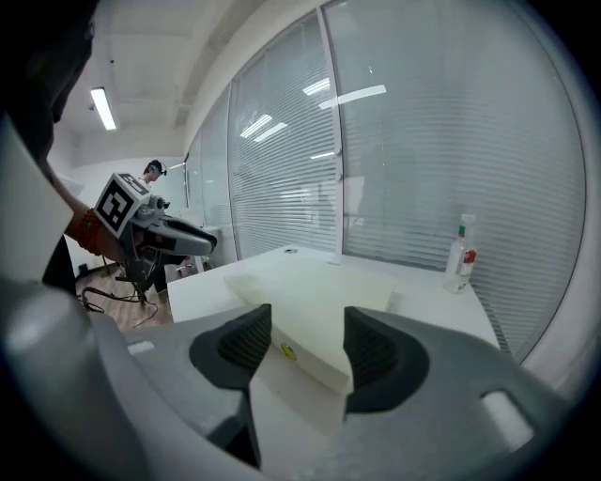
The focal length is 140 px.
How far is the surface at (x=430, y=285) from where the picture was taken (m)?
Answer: Its depth is about 0.322 m.
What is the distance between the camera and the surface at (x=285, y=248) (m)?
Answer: The depth is 0.744 m.
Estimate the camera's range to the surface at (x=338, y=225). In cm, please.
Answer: Somewhere near 60.4 cm.
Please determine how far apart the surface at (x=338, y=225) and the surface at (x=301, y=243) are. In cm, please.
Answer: I'd say 25.3 cm.
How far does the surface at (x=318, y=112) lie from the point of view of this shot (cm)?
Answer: 53.8 cm.
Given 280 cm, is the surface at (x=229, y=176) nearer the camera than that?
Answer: yes
